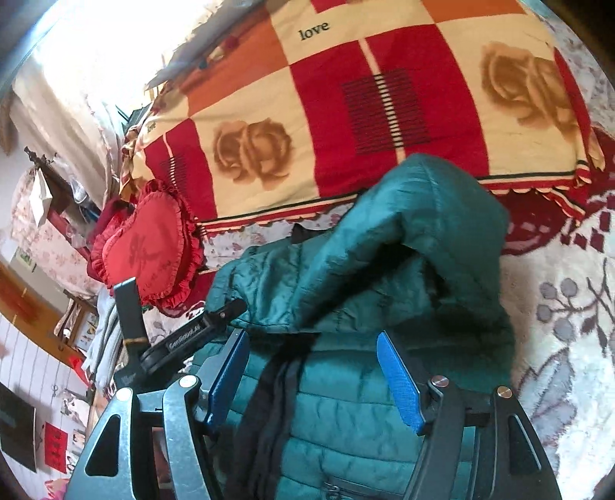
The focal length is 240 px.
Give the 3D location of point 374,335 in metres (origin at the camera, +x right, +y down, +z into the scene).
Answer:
(0.062, 0.060, 0.217)

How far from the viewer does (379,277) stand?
0.216m

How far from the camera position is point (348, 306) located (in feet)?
0.722

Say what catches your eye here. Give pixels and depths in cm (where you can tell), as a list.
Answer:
- floral bedspread (569, 308)
- red heart-shaped frilled pillow (150, 250): 56.7 cm
- jacket (346, 415): 17.6 cm

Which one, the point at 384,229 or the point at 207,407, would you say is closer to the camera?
the point at 207,407

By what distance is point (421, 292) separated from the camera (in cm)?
18.8

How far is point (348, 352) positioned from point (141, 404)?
19.0 centimetres

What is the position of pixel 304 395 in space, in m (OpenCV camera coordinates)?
(-0.005, 0.120, 0.211)

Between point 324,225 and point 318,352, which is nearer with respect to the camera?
point 318,352

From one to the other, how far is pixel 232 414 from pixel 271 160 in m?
0.412

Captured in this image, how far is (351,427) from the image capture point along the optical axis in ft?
0.545

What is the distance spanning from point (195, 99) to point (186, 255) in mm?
414

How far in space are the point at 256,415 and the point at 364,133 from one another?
403 millimetres

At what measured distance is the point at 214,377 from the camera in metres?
0.077

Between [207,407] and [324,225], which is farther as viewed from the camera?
[324,225]

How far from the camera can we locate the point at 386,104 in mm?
278

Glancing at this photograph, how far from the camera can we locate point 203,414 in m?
0.061

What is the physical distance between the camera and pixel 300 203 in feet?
1.343
